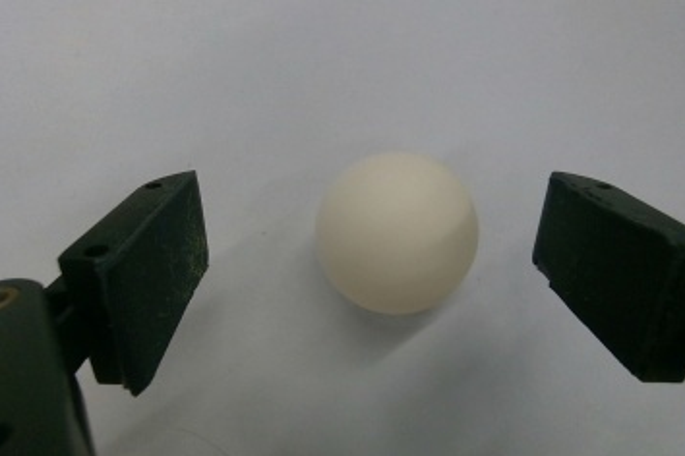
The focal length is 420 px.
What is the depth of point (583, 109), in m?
0.145
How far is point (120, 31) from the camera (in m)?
0.142
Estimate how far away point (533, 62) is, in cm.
15.0
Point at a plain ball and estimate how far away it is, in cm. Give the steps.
Position in the image: (395, 232)
Endpoints: (316, 233), (478, 233)
Apparent size = 478 - 316 = 162 px
Real size: about 3.7 cm
Distance = focal length * real size / apparent size = 420 * 3.7 / 162 = 9.6 cm
